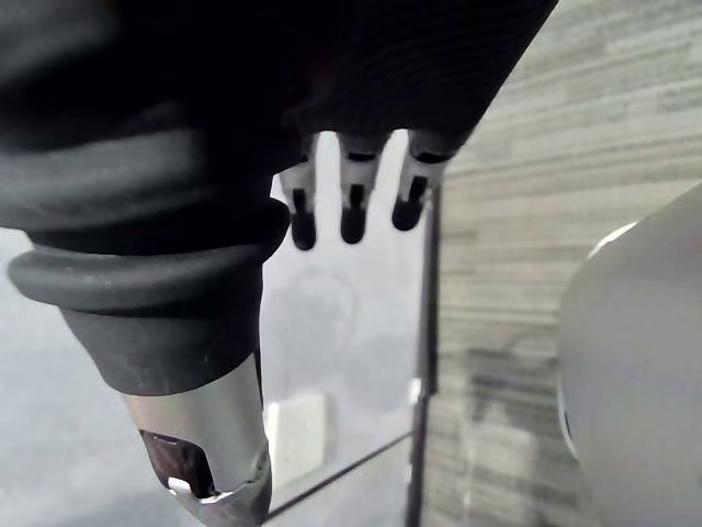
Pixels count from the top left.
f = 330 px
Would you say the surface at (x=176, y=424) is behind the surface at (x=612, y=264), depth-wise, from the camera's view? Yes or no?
No
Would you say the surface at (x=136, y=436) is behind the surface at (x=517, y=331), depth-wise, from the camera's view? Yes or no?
No
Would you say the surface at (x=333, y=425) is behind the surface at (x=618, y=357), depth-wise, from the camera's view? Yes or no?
Yes
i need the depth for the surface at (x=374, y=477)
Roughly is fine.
19 inches
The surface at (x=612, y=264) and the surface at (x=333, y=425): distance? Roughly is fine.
13 inches
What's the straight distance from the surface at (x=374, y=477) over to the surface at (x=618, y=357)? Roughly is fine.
17 inches
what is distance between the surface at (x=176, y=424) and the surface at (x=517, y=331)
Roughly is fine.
23 inches
